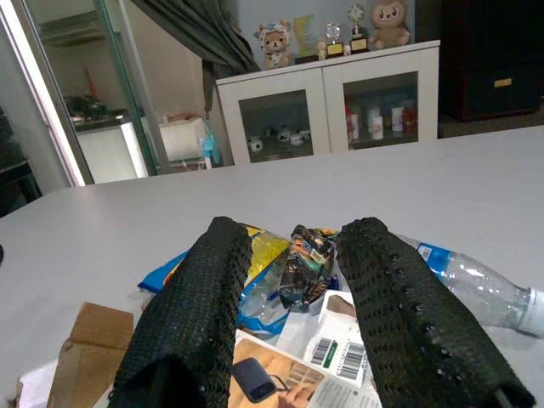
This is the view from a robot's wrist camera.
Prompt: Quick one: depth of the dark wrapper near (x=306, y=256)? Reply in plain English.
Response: Its depth is about 32.2 cm.

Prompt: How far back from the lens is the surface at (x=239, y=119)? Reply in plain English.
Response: 115.5 cm.

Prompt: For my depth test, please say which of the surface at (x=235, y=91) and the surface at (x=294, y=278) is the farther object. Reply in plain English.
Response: The surface at (x=235, y=91) is further.

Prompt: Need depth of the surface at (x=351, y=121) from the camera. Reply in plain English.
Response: The surface at (x=351, y=121) sits about 113.9 cm away.

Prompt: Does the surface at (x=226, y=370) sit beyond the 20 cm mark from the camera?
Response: no

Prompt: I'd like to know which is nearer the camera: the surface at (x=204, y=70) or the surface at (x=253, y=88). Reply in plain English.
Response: Closer: the surface at (x=253, y=88)

